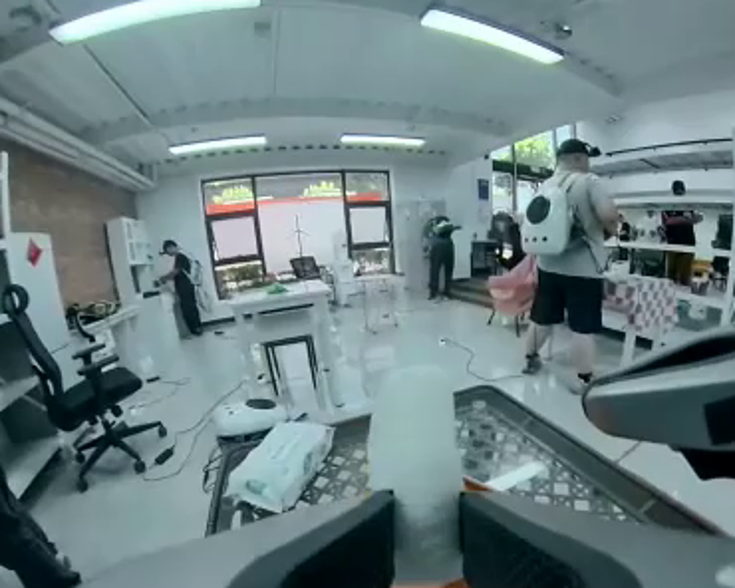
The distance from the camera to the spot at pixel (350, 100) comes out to 11.7 ft.
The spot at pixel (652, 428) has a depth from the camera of 0.3 ft.
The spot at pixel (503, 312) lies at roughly 10.2 ft from the camera.
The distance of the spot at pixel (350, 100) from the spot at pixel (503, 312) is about 10.4 ft.
